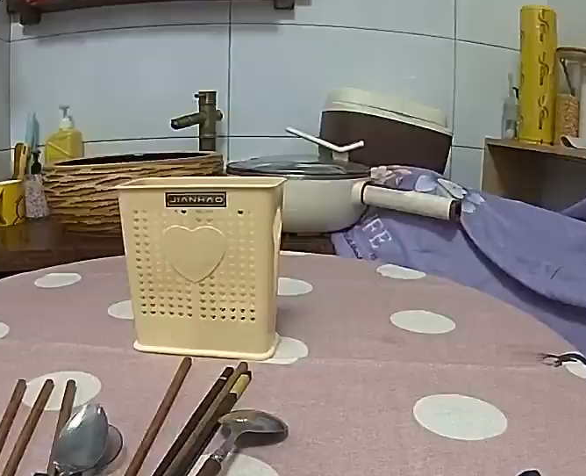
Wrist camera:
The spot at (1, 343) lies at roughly 0.489 m from the camera.
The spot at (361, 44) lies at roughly 1.343 m from the camera.
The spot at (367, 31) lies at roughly 1.337 m from the camera.
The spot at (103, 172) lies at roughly 0.922 m from the camera.
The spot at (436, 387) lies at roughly 0.420 m from the camera.
